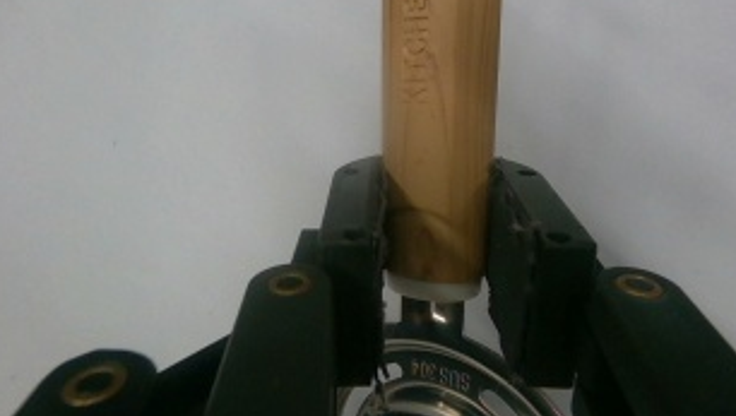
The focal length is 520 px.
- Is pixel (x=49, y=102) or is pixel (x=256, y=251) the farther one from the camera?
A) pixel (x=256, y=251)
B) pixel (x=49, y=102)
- B) pixel (x=49, y=102)
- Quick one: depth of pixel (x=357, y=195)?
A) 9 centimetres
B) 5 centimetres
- A) 9 centimetres
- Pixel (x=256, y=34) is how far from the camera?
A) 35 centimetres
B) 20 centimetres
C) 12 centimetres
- B) 20 centimetres
